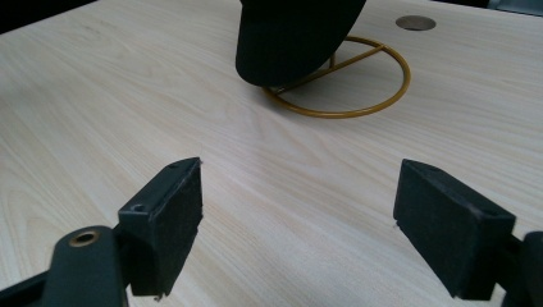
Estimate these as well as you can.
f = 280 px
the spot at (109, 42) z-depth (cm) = 41.4
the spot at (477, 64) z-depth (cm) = 28.9
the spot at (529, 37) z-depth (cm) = 31.6
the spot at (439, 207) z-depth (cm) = 7.7
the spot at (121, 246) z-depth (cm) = 6.5
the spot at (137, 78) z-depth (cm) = 33.4
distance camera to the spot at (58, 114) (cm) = 30.0
